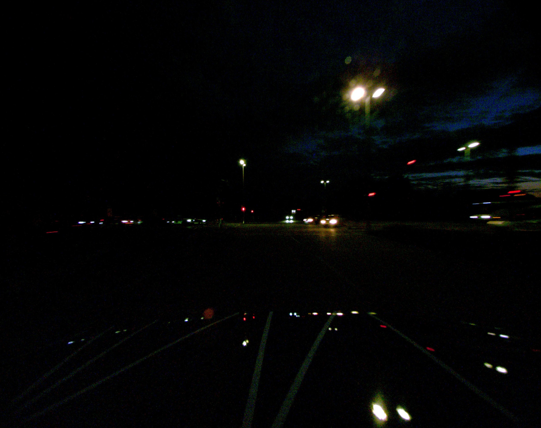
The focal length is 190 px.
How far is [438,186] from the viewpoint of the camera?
33.3 m

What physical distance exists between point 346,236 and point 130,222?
94.2 ft

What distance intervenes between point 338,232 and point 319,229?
373 cm

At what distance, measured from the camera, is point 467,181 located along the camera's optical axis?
28128 millimetres

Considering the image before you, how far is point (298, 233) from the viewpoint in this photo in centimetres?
1621

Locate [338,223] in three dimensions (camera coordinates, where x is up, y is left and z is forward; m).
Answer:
(-0.91, -7.89, 22.26)

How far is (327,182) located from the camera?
50573 mm

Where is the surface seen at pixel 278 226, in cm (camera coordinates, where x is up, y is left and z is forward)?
(-146, -95, 2735)

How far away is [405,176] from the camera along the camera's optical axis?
2057 inches

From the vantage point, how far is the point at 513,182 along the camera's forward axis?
16485 mm

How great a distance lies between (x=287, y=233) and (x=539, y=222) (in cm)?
1322

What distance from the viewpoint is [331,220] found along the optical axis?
2246 centimetres

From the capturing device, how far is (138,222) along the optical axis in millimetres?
29853

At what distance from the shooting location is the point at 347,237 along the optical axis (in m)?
12.9

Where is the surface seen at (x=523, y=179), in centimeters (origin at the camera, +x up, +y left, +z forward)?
(308, -2133, 1611)
